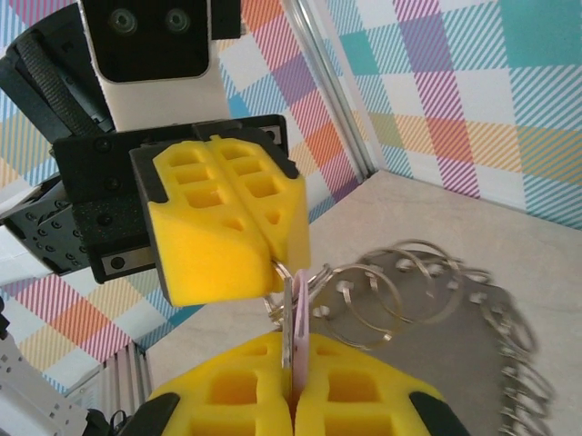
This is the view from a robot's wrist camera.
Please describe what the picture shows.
The picture shows yellow gripper fingers holding a thin pinkish object and a thin metallic object above a grey board edged with metal rings, with colourful checked panels behind.
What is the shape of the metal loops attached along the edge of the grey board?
The metal loops are round rings.
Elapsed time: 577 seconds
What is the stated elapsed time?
577 seconds
What's the range from the camera to the flat pinkish key @ 296,332? Measure in cm. Just the number.
7.0
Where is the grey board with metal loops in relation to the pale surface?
The grey board is on the pale surface.
What depth would a depth sensor at the camera report for the surface at 562,160? Measure in cm. Just the number.
49.2
The surface at 312,349 and the surface at 145,181: which is further from the camera?
surface at 145,181
What depth does the camera see the surface at 420,134 at? Measure in cm. Just the number.
71.0
